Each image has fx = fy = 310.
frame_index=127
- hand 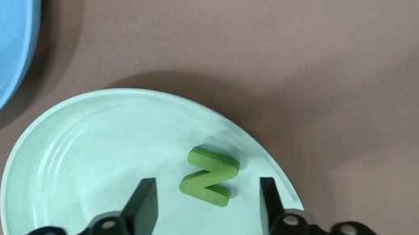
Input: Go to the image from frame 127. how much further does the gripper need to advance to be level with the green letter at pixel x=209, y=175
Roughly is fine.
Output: 1 inch
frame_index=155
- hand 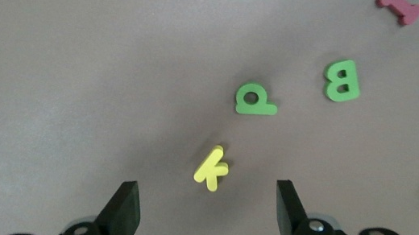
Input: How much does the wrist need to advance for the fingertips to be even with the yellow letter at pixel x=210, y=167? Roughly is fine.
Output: 3 inches
